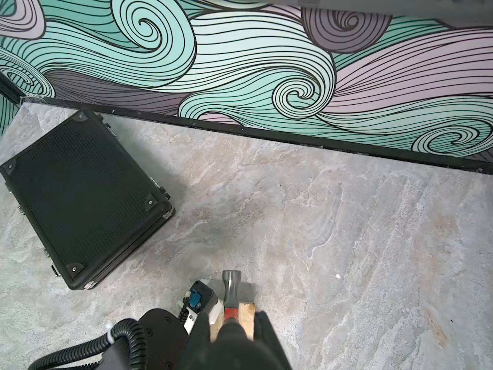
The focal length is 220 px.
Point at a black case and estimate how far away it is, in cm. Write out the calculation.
Position in the image: (93, 204)
Endpoints: (34, 142), (129, 254)
Size in the image = √((129 - 34)² + (254 - 142)²) = 147 px
Real size ≈ 30.1 cm
Distance from the camera = focal length · real size / size in the image = 220 · 30.1 / 147 = 45.0 cm
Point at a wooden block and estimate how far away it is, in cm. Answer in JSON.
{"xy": [247, 308], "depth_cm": 36.6}
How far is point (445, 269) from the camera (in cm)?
41.9
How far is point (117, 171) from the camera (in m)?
0.435
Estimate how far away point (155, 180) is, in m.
0.492
